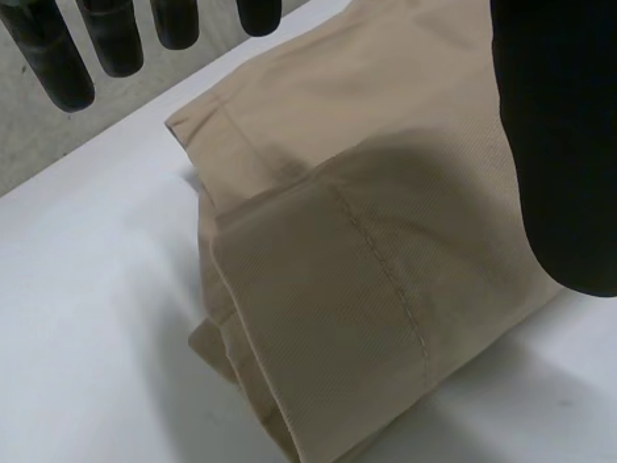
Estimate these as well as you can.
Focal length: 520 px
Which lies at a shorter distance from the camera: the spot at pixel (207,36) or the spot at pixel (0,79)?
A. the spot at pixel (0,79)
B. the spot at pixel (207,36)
A
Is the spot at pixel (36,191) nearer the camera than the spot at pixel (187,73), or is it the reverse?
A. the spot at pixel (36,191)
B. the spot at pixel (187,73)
A
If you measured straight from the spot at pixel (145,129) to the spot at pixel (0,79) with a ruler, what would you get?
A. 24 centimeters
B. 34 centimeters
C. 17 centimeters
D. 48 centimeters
C
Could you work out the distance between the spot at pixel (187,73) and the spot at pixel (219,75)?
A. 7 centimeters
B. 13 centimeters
A
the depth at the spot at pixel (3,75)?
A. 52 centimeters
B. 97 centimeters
A
